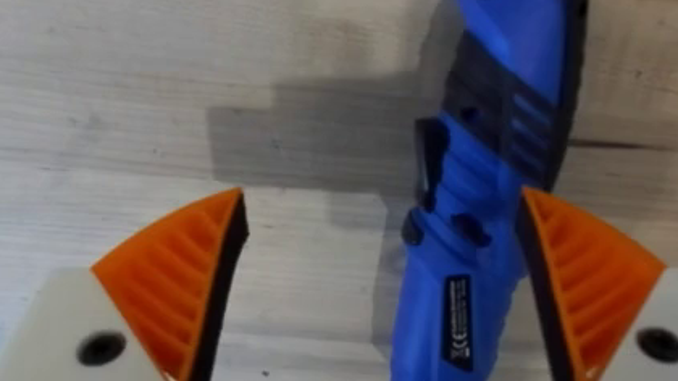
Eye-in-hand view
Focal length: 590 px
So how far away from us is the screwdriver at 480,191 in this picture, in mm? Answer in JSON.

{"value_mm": 207}

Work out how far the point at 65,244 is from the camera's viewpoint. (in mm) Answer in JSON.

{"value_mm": 276}

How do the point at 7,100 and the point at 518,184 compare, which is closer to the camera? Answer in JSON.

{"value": "point at 518,184"}

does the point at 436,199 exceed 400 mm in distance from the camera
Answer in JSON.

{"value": false}

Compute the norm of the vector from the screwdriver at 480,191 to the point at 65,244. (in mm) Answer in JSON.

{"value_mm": 189}

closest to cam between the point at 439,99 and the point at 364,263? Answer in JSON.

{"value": "point at 439,99"}

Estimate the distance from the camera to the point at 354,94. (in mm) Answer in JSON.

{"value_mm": 232}

